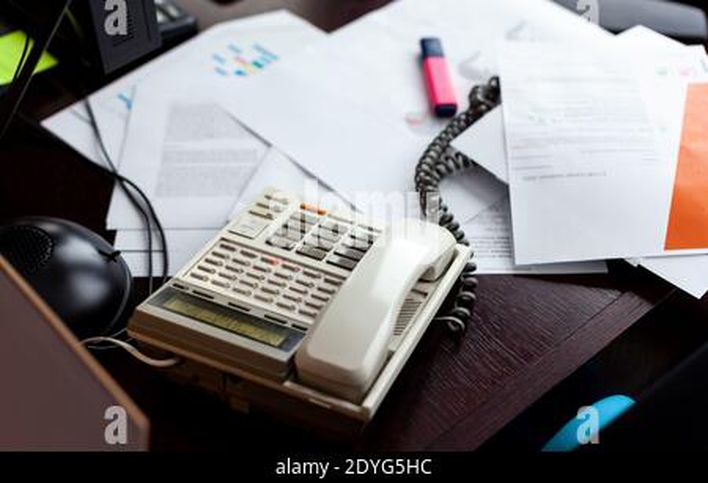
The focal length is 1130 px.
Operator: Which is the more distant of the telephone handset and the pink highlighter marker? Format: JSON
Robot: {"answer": "pink highlighter marker"}
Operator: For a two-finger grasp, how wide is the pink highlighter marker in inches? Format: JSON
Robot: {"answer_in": 1.0}
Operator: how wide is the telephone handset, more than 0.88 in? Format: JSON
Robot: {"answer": true}
